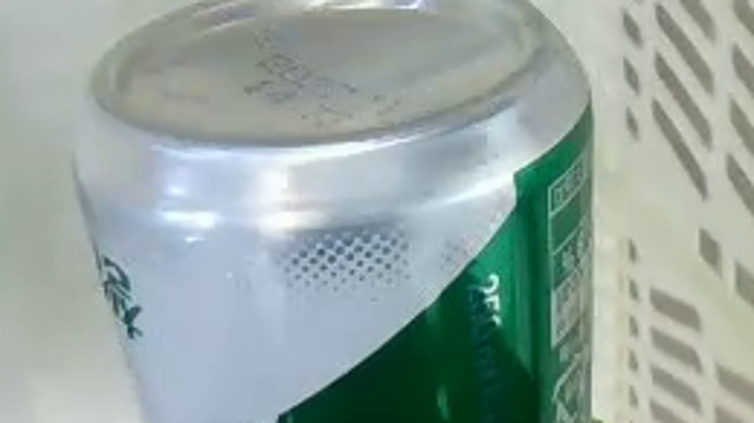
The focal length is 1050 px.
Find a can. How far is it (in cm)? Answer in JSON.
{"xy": [337, 169], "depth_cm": 7.9}
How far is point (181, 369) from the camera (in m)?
0.088
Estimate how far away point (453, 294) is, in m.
0.081
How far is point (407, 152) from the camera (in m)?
0.079
